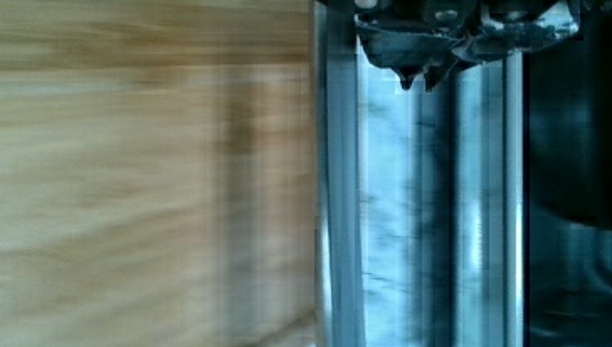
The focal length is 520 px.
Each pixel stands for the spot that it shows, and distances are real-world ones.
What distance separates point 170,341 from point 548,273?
1.146 ft

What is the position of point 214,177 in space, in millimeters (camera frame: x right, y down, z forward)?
(-35, 2, 203)

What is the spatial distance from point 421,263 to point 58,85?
10.19 inches

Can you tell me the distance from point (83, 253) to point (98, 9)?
0.254 feet

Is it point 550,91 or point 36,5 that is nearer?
point 36,5

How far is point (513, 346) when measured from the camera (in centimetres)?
31.2

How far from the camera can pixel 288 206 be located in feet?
0.761

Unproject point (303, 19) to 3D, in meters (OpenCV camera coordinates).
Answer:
(-0.001, -0.070, 0.236)

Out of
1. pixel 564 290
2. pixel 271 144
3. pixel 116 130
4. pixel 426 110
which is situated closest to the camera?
pixel 116 130

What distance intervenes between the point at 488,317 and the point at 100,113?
0.851 feet

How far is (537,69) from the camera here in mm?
314

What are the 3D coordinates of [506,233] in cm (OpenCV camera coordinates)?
(12.5, 3.7, 31.8)

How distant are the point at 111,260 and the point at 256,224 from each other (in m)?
0.062

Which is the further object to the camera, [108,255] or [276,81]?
[276,81]

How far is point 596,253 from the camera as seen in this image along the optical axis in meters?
0.453

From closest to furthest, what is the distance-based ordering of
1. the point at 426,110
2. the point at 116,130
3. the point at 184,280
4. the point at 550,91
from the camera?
1. the point at 116,130
2. the point at 184,280
3. the point at 550,91
4. the point at 426,110

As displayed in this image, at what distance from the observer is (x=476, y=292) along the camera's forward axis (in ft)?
1.066

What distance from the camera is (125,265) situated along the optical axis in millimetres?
179

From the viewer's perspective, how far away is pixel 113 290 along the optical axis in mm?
176

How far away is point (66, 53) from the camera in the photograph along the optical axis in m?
0.161

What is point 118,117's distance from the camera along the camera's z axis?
0.174 m

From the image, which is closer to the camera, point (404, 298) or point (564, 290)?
point (404, 298)

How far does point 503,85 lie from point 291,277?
0.186 meters
